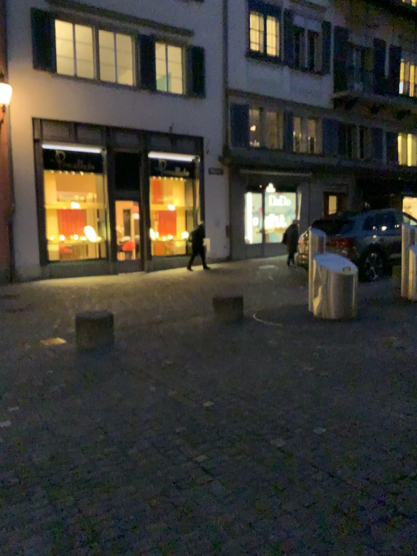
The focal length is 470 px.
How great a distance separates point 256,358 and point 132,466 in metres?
2.37

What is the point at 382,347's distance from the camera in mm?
4957

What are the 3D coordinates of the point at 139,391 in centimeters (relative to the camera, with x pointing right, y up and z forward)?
(-60, -104, 407)

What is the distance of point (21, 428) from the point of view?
334 centimetres

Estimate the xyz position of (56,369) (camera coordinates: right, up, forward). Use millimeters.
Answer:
(-1557, -1003, 4793)

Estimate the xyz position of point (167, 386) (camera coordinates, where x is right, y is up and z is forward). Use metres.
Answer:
(-0.36, -1.02, 4.15)

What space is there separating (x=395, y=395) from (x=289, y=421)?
0.94 metres

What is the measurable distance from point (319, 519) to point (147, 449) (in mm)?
1178

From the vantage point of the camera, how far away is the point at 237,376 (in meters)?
4.35

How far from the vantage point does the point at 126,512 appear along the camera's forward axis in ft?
7.42

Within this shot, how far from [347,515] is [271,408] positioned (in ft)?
4.41

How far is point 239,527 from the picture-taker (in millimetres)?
2111

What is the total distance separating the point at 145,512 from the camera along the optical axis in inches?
88.7

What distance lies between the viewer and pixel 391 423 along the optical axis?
10.2 feet

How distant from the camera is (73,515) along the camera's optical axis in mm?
2264

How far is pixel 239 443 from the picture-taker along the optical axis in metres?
2.96
